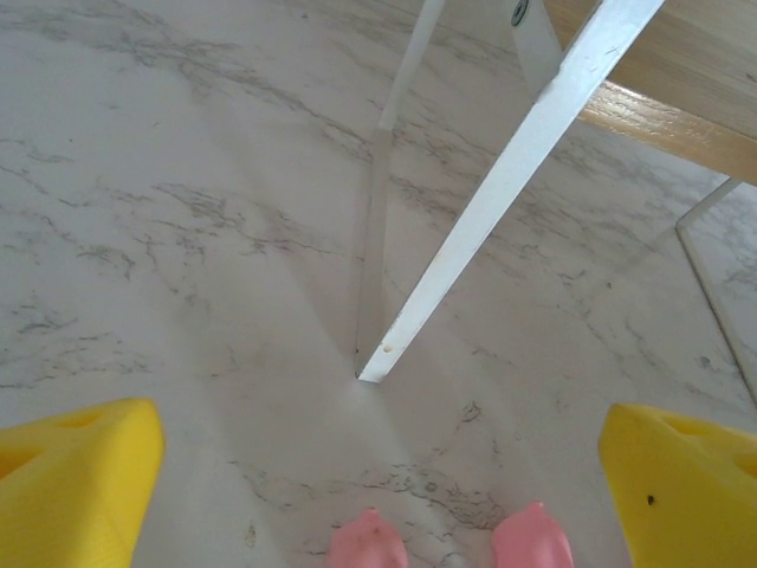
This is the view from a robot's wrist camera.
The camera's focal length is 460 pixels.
With 50 mm more along my pointing direction, would I still be short of the pink pig?
=> no
What move do the gripper fingers need, in their own frame, to reach the white shelf leg? (Unit: millimetres)
=> right 32, up 27 and forward 59
In gripper terms, how much left/right and up/down until the tool tip points at the pink pig? (Unit: millimetres)
=> left 4 and down 86
